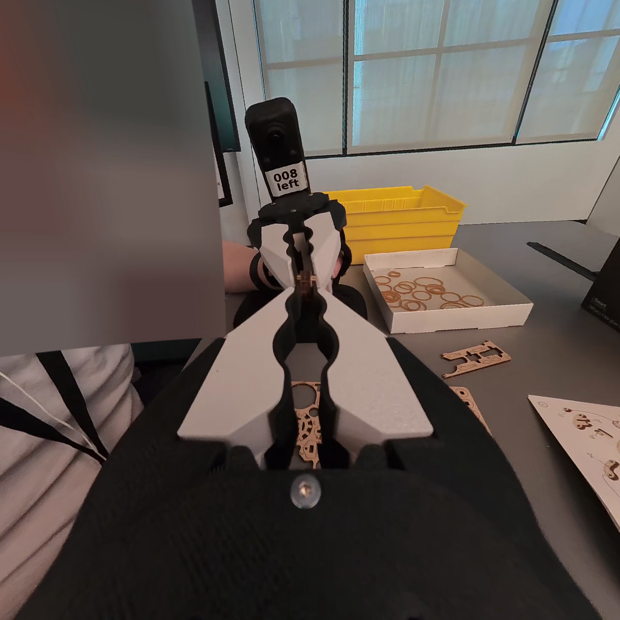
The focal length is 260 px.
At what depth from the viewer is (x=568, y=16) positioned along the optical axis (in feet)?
6.463

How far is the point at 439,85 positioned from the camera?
222.5 centimetres

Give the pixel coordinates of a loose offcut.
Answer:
(476, 357)

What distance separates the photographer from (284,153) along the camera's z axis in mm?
245

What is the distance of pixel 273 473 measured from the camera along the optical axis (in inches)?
2.09

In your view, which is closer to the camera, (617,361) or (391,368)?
(391,368)

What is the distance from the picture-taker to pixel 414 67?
7.147 feet

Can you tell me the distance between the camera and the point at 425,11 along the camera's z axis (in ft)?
6.575

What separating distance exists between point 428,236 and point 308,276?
38.3 centimetres

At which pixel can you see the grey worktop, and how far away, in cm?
(503, 379), 26.5 cm

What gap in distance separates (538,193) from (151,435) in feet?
11.549

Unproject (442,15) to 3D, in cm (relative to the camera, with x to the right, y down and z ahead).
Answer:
(102.4, -227.2, 201.0)

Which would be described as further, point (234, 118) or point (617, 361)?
point (234, 118)

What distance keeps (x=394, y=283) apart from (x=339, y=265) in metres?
0.197

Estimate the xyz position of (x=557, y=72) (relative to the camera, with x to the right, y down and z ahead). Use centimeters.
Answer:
(203.0, -194.8, 213.4)

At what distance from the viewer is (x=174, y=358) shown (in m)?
0.482

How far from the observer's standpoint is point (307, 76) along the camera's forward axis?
2.257 m

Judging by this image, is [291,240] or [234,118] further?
[234,118]

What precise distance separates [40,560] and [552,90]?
11.956 feet

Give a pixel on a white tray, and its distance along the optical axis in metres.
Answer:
[446, 318], 0.321 metres
